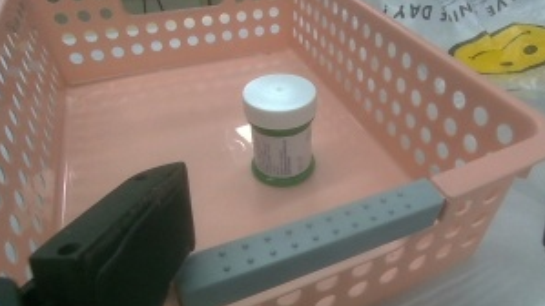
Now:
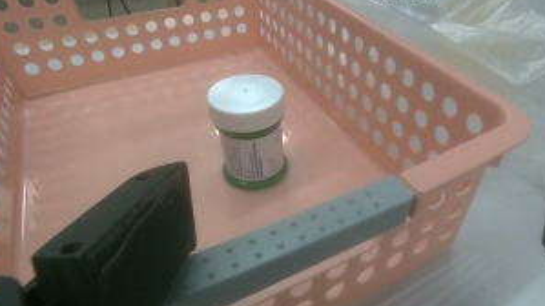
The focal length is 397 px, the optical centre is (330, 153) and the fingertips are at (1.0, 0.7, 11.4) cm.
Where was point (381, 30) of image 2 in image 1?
[415, 37]
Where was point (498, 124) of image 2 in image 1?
[528, 136]
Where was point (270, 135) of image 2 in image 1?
[301, 134]
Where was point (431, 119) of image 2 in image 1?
[460, 127]
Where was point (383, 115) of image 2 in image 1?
[412, 121]
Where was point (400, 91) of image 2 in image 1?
[430, 98]
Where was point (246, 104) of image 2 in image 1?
[279, 102]
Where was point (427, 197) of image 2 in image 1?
[455, 202]
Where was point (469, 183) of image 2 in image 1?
[496, 192]
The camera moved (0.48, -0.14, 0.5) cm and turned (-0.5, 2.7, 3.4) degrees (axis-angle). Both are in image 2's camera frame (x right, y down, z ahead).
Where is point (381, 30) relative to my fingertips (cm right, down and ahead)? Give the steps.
In image 1: (415, 37)
Lens distortion: small
With the camera's turn undone = (415, 37) rotated by (0.5, -2.7, -3.4) degrees = (389, 30)
Disparity in x = 389 - 381 = 8 px, too small to triangulate
Estimated depth: about 21.1 cm
Right of the camera = (x - centre x) * depth / focal length = (381 - 330) * 21.1 / 397 = 2.7 cm
Down from the camera = (y - centre y) * depth / focal length = (30 - 153) * 21.1 / 397 = -6.5 cm
Offset = (right, down, depth) - fingertips = (2.7, -6.5, 21.1) - (1.0, 0.7, 11.4) = (1.7, -7.2, 9.7) cm
Between the fingers? no
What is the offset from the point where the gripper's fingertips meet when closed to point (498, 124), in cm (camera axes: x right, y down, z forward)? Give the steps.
In image 1: (528, 136)
Lens distortion: small
With the camera's turn undone = (528, 136) rotated by (0.5, -2.7, -3.4) degrees = (504, 122)
Disparity in x = 504 - 498 = 6 px, too small to triangulate
Estimated depth: about 15.8 cm
Right of the camera = (x - centre x) * depth / focal length = (498 - 330) * 15.8 / 397 = 6.7 cm
Down from the camera = (y - centre y) * depth / focal length = (124 - 153) * 15.8 / 397 = -1.2 cm
Offset = (right, down, depth) - fingertips = (6.7, -1.2, 15.8) - (1.0, 0.7, 11.4) = (5.7, -1.9, 4.4) cm
Between the fingers? no
